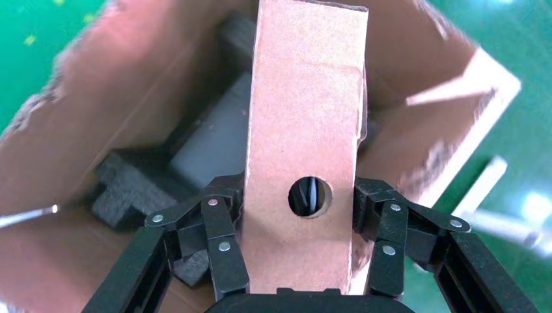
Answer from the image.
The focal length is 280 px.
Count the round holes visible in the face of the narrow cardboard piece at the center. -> There is one round hole.
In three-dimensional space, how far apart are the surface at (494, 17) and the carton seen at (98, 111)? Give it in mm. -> about 616 mm
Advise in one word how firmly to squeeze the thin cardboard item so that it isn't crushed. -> Gently
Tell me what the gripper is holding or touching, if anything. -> The gripper is holding a narrow brown cardboard box with a round hole in it.
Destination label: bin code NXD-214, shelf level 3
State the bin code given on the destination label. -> The bin code is NXD-214.
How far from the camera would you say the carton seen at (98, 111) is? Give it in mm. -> about 289 mm
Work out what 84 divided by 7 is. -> It is 12.
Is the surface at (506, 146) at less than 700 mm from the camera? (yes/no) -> yes
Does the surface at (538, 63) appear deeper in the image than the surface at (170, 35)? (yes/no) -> yes
